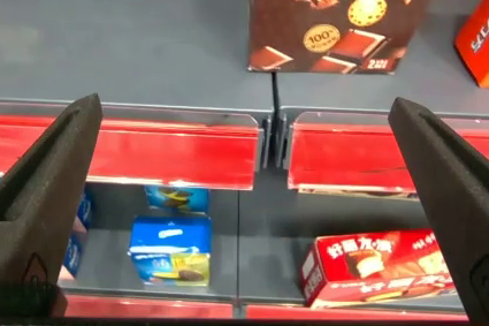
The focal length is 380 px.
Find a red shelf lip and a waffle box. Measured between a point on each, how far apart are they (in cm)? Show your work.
Red shelf lip: pixel (152, 152), depth: about 21.5 cm
Waffle box: pixel (375, 267), depth: about 44.9 cm
Offset across the image: about 27.5 cm
Depth offset = 44.9 - 21.5 = 23.4 cm
Straight-line distance = sqrt(offset across the image^2 + depth offset^2) = sqrt(27.5^2 + 23.4^2) = 36.1 cm
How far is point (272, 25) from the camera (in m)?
0.196
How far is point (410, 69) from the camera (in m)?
0.224
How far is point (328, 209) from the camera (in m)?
0.593
